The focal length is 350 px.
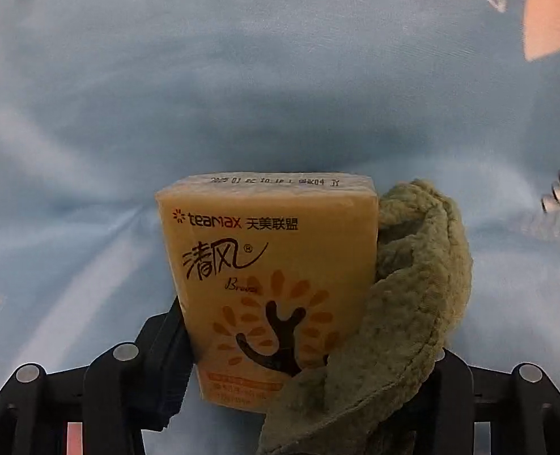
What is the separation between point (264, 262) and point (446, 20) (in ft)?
0.298

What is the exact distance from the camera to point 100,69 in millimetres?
118

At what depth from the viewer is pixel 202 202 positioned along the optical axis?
78 mm

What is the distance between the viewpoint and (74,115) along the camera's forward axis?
0.134 m

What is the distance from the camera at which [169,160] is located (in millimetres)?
148

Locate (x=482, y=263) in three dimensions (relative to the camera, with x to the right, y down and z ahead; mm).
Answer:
(88, 17, 134)

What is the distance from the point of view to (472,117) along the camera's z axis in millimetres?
109

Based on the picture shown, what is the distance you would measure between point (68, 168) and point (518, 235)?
22.4cm

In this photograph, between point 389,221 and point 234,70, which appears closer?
point 389,221

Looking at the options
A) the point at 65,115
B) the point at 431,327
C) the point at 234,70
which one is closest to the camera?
the point at 431,327

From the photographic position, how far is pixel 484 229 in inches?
5.45

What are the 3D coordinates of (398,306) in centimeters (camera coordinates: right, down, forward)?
(2.6, 1.8, 7.3)

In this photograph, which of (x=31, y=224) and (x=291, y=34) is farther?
(x=31, y=224)

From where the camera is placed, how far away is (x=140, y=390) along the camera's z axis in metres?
0.071

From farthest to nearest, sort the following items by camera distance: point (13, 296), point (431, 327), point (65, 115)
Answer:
point (13, 296) > point (65, 115) > point (431, 327)

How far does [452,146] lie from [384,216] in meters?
0.056

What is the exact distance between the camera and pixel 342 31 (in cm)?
9.7

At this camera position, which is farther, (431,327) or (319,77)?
(319,77)

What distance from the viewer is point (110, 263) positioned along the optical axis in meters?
0.193

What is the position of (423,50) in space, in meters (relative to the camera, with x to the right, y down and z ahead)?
(0.047, -0.056, 0.096)

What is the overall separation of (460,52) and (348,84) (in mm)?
41

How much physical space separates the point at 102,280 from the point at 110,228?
35 mm

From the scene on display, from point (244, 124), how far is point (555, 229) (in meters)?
0.148
